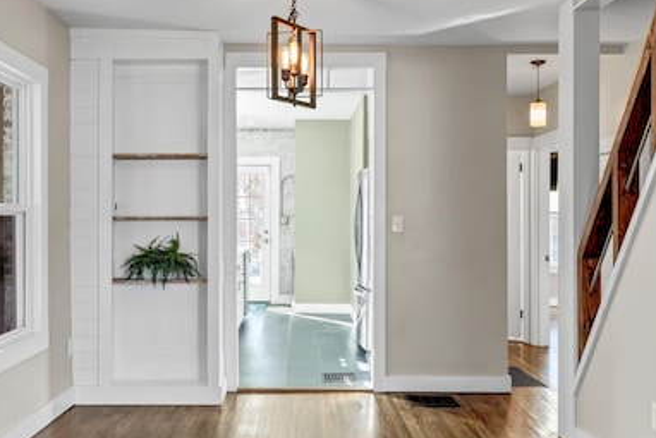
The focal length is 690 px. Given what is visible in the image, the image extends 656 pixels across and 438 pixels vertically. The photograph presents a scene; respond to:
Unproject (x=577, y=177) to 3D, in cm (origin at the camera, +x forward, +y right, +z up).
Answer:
(401, 142, 23)

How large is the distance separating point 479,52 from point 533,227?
2.45 meters

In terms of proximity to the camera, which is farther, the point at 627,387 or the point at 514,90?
the point at 514,90

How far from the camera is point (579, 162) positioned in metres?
4.01

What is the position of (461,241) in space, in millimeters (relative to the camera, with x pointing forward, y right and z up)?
(5155, 977, -164)

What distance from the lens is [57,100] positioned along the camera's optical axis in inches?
174

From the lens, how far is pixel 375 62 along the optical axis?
5.13 metres

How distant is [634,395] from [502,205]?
6.79ft

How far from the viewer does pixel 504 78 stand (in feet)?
17.0

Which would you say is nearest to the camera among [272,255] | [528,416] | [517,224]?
[528,416]

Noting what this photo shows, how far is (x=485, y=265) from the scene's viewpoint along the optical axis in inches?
203

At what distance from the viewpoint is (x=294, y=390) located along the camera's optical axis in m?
5.06

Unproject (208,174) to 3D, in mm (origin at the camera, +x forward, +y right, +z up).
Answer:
(4750, -828, 309)

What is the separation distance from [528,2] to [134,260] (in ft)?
10.1

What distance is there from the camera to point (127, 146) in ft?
16.0

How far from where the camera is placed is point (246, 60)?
505 centimetres

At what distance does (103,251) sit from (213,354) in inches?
40.8

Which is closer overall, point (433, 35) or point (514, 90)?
point (433, 35)

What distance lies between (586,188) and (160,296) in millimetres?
2889

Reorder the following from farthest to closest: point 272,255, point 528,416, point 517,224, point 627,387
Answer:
point 272,255
point 517,224
point 528,416
point 627,387

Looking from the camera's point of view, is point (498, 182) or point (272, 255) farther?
point (272, 255)

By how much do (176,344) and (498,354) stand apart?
2.35 m

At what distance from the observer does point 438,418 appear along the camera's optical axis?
4.46 meters
